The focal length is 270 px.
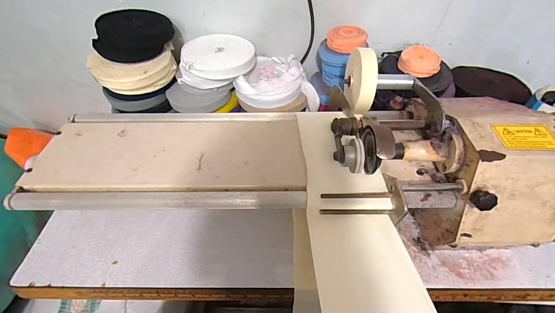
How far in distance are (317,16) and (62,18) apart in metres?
0.526

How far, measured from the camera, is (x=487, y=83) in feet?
1.919

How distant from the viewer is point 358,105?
407 mm

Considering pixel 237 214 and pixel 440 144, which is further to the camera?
pixel 237 214

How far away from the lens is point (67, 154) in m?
0.390

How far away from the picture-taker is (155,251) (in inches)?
16.25

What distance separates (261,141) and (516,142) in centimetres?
32.0

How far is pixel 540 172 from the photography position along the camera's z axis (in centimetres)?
30.6

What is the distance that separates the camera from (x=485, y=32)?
56.4 cm

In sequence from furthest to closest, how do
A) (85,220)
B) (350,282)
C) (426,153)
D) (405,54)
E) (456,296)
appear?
(405,54) > (85,220) > (456,296) > (426,153) > (350,282)

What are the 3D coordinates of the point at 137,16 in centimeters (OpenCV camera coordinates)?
(-26.0, -25.9, 49.6)

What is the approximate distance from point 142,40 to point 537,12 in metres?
0.797

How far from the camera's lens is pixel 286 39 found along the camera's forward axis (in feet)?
1.898

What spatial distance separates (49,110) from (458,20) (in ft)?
3.422

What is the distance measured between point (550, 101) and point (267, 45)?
0.517 metres

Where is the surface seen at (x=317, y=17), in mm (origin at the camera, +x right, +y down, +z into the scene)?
(84, -289, 555)

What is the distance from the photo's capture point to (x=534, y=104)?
1.497 feet

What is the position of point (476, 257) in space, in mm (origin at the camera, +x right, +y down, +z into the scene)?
(302, 153, 404)

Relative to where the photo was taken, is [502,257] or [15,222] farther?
[15,222]

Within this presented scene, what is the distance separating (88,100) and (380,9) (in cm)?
77.7

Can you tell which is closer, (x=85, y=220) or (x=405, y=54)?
(x=85, y=220)

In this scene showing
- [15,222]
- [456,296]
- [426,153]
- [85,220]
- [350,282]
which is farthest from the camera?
[15,222]

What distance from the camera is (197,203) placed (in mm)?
343
